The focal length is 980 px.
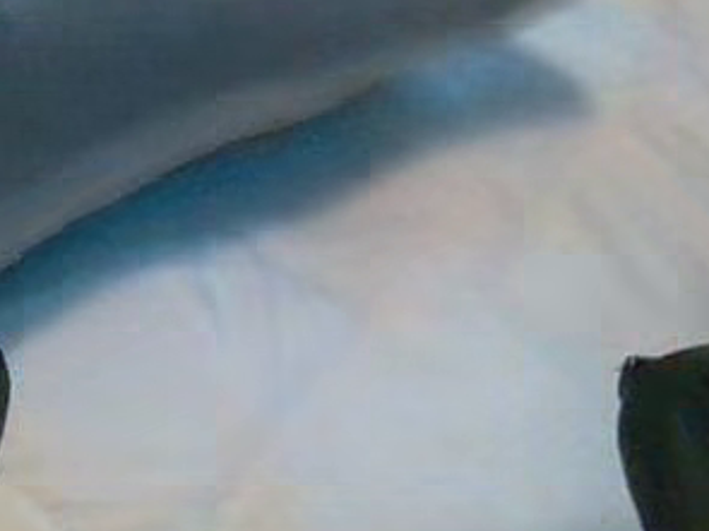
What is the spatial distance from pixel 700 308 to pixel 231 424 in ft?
0.450

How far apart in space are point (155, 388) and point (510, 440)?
10.2cm

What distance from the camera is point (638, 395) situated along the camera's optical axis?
10.3 centimetres

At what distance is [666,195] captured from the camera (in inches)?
12.35

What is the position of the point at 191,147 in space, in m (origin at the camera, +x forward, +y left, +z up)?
(0.287, 0.048, 0.034)

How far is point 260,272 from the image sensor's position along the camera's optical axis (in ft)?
0.997

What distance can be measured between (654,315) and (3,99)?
0.188 meters

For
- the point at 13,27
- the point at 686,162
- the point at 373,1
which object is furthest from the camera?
the point at 686,162

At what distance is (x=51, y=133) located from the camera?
0.244m

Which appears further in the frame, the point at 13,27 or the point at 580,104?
the point at 580,104

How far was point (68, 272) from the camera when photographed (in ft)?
1.005

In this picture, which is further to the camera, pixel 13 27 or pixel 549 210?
pixel 549 210

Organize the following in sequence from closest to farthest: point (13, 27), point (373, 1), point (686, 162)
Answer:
point (13, 27)
point (373, 1)
point (686, 162)

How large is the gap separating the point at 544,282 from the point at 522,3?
0.265 ft

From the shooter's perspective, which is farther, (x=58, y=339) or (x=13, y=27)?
(x=58, y=339)

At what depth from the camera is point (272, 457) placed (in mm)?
275

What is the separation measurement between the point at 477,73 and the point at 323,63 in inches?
3.20

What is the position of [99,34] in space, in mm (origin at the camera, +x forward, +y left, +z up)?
(235, 62, 56)

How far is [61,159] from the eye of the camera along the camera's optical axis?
0.831 ft

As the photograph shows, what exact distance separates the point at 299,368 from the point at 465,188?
0.260 ft

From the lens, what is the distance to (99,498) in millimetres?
272

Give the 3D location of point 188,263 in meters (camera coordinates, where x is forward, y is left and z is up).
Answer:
(0.306, 0.052, 0.001)

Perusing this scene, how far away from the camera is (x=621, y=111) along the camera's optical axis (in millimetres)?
332
